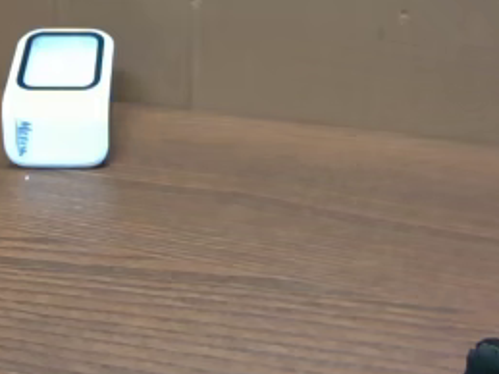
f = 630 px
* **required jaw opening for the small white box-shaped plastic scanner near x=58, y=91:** 8.7 centimeters
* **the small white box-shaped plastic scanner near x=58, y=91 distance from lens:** 52.4 centimeters
